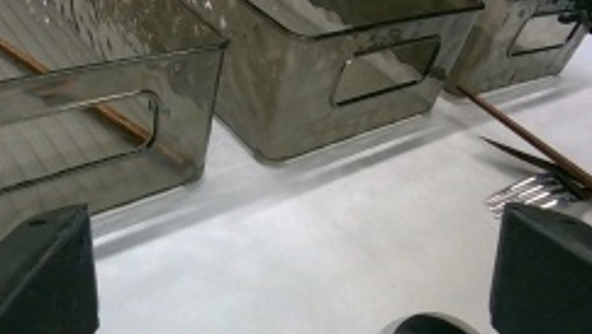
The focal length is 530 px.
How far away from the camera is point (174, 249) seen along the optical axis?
228mm

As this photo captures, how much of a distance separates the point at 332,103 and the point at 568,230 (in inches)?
7.93

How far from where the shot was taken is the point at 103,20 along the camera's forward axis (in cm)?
31.2

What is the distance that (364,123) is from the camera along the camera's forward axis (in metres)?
0.323

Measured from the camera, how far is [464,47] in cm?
37.5

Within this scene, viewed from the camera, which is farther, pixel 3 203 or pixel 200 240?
pixel 200 240

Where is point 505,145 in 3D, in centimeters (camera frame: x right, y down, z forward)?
(13.9, -1.4, 36.5)

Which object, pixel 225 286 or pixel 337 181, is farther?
pixel 337 181

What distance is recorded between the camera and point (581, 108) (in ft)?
1.420

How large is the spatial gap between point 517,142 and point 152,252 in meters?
0.264

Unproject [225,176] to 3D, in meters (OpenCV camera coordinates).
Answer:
(-0.037, 0.005, 0.274)

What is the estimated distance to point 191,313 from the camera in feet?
0.673

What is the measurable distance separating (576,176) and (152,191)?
251mm

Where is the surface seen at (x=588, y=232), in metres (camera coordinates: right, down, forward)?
(0.048, 0.011, 0.091)

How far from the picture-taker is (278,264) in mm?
236

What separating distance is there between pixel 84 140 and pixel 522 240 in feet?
0.753

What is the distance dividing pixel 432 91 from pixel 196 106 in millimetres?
180

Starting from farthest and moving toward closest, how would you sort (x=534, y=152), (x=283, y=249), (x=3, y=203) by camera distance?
(x=534, y=152) → (x=283, y=249) → (x=3, y=203)

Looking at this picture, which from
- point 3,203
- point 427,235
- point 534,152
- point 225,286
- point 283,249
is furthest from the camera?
point 534,152

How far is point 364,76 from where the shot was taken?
1.242 ft

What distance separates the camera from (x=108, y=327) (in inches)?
7.53

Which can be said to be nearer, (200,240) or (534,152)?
(200,240)

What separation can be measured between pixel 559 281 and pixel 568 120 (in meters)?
0.366
